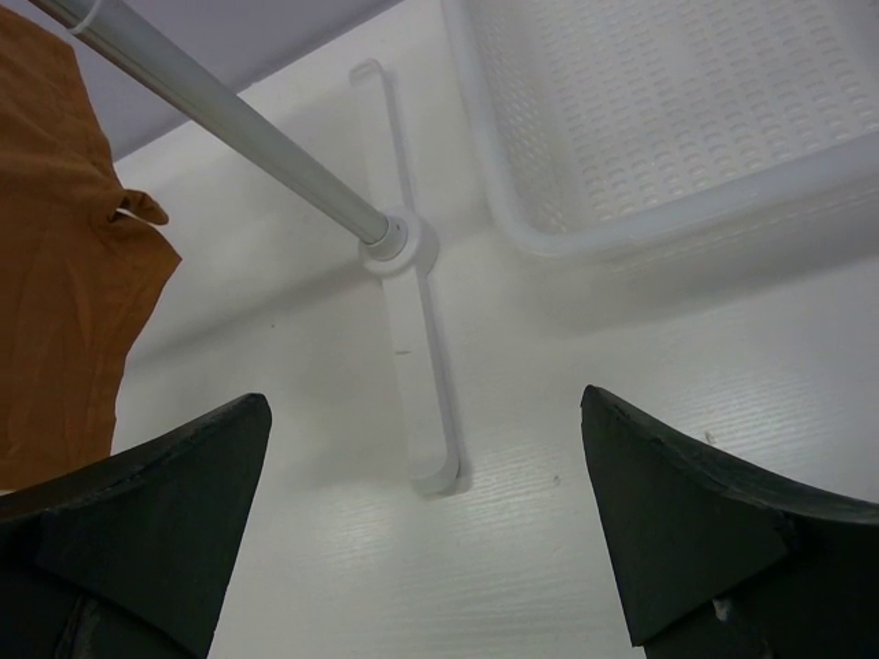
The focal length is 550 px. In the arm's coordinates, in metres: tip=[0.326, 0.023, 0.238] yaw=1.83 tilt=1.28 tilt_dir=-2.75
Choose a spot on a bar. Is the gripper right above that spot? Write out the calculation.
Bar: at (120, 35)
Where the gripper would land: (580, 482)
Gap right in the picture: about -0.118 m
Gap up in the picture: about 0.159 m
Picture right, in the arm's axes = (cos(yaw), sin(yaw)) = (cos(1.83), sin(1.83)) = (-0.256, 0.967)
Picture up, in the arm's axes = (-sin(yaw), cos(yaw)) = (-0.967, -0.256)
Move = gap right * picture right + gap up * picture up = -0.118 * (-0.256, 0.967) + 0.159 * (-0.967, -0.256) = (-0.124, -0.155) m
New position = tip + move = (0.326, 0.023) + (-0.124, -0.155) = (0.202, -0.132) m
Length of the move = sqrt((-0.124)^2 + (-0.155)^2) = 0.198 m
Lined up (within 0.02 m)? 0.198 >= 0.02, so no
